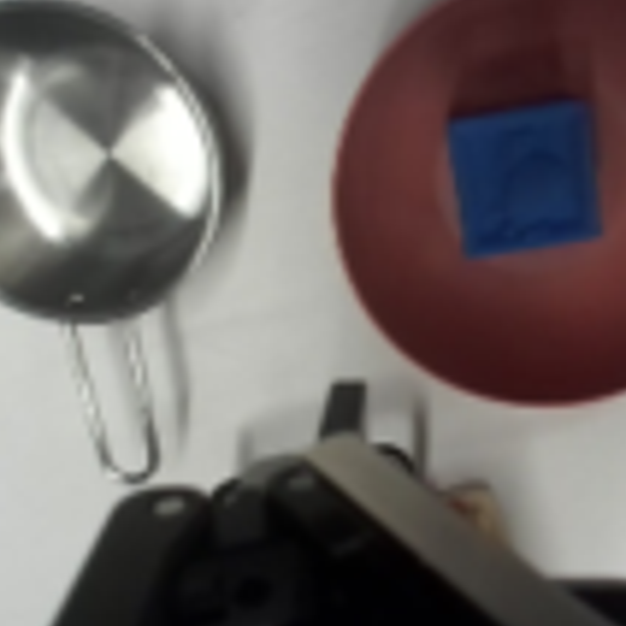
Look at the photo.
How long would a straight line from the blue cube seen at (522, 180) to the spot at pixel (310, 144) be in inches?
approx. 4.0 inches
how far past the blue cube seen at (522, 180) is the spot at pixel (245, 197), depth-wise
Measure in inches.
approx. 2.3 inches
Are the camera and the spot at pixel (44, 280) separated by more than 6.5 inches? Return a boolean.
true
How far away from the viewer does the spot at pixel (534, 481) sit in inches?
approx. 14.6 inches
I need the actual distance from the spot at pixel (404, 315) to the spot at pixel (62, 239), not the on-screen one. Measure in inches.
approx. 6.8 inches
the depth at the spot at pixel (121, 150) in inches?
approx. 13.7 inches
